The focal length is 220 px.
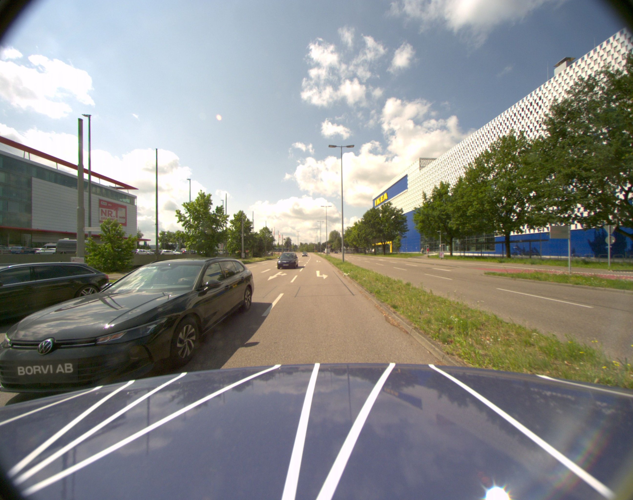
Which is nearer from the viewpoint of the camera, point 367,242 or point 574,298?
point 574,298

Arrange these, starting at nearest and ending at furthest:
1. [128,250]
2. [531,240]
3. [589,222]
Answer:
1. [128,250]
2. [589,222]
3. [531,240]

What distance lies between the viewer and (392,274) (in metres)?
15.3

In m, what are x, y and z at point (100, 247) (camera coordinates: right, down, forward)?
(-17.05, -0.36, 17.48)

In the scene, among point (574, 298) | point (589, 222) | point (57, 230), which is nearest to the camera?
point (574, 298)

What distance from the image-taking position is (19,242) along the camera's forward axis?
58635 millimetres

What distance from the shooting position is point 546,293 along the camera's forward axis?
8.45 meters

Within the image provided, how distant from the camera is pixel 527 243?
39583 mm

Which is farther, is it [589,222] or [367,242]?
[367,242]

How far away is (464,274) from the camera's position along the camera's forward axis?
15.8 meters

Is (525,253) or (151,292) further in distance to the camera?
(525,253)

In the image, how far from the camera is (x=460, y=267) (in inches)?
866

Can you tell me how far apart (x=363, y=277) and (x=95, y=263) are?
19.6 meters

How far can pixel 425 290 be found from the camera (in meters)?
8.92

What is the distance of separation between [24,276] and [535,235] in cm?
5558

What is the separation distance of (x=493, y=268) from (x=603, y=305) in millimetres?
15600

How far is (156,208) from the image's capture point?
20877mm

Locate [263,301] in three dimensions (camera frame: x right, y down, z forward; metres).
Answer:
(-1.91, 1.71, 7.82)

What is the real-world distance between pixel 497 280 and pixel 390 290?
9030mm

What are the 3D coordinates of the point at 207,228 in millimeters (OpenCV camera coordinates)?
(-15770, -3469, 31763)

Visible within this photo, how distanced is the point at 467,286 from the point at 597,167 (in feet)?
56.6

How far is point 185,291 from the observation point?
14.9 feet

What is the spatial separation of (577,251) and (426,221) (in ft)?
67.3
